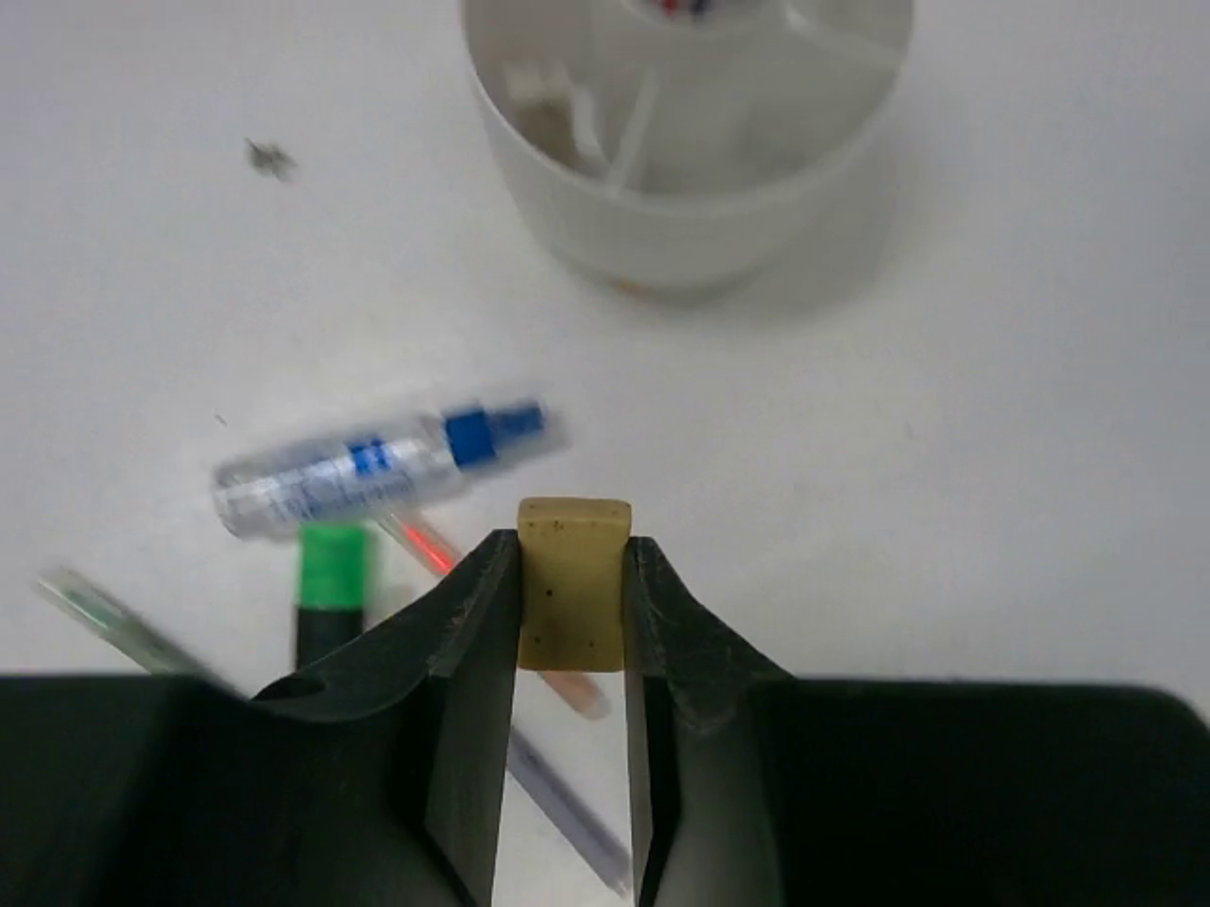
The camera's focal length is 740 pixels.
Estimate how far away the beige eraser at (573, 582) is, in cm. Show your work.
True span: about 3.5 cm
Opposite edges: (573, 497), (573, 671)
Apparent span = 671 - 497 = 174 px
Distance = focal length * true span / apparent span = 740 * 3.5 / 174 = 14.9 cm
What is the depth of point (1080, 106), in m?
0.33
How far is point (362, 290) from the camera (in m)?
0.32
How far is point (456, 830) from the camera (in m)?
0.08
